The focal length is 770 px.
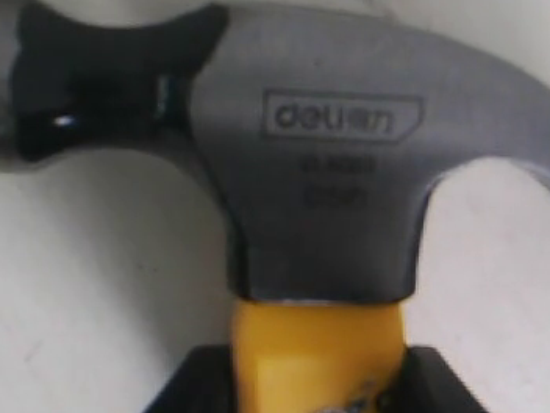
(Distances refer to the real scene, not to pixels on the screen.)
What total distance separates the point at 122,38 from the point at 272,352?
1.65 inches

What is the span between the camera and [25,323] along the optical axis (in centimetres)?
12.2

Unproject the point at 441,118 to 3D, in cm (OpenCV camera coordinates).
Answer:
(1.9, -1.0, 8.9)

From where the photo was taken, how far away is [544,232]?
12.6 cm

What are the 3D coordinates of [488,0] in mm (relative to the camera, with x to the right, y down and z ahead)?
(32, -31, 115)

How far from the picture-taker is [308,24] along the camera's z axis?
3.47 inches

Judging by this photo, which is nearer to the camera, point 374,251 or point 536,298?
point 374,251

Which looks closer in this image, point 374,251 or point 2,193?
point 374,251

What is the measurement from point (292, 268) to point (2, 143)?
36 mm

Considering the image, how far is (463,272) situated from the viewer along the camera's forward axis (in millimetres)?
127

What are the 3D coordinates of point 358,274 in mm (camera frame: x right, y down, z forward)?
(10, 8, 94)

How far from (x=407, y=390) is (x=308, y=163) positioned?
0.04 m

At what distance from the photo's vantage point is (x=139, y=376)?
0.13 metres

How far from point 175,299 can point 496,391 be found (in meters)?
0.06

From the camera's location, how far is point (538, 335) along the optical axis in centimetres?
13.1

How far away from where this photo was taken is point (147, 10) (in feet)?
0.36

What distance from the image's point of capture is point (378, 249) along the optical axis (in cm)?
9.3

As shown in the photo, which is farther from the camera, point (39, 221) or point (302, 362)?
point (39, 221)

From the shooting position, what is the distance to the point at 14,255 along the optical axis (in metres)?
0.12
